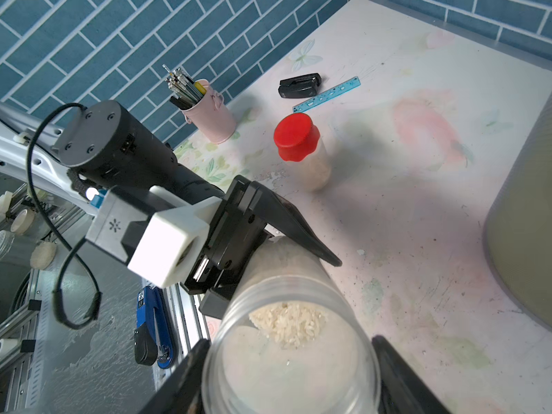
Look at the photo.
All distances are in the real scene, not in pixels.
Q1. If I drew a straight line from pixel 316,59 to pixel 375,135, how long would it be?
A1. Going straight from pixel 316,59 to pixel 375,135 covers 30.2 cm.

Q2. Now find how far pixel 188,22 is from pixel 513,278.
A2. The actual distance between pixel 513,278 and pixel 188,22 is close to 78.0 cm.

Q3. Under 19 cm from the camera, pixel 375,135? True or false?
A3. False.

Q4. Of pixel 188,22 and pixel 201,238, which lies nearer to the camera?
A4. Between pixel 188,22 and pixel 201,238, the one that comes first in depth is pixel 201,238.

Q5. In terms of distance to the camera, which is greater: pixel 249,162 or pixel 429,125?
A5. Of pixel 249,162 and pixel 429,125, the one farther from the camera is pixel 249,162.

Q6. Is it more than 10 cm from the camera to pixel 513,278? True or false?
A6. True.

